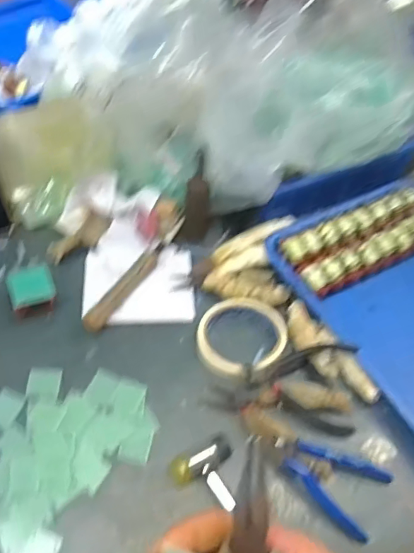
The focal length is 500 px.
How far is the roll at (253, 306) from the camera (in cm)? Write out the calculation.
Edges: (195, 339), (289, 339)
Actual size across the view: about 10.3 cm
Size in the image = 289 - 195 = 94 px
Distance = focal length * actual size / size in the image = 500 * 10.3 / 94 = 54.8 cm
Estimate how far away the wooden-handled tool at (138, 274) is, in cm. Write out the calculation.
Edges: (184, 219), (83, 326)
Actual size across the view: about 17.8 cm
Size in the image = sqrt((184 - 83)^2 + (326 - 219)^2) = 147 px
Distance = focal length * actual size / size in the image = 500 * 17.8 / 147 = 60.5 cm
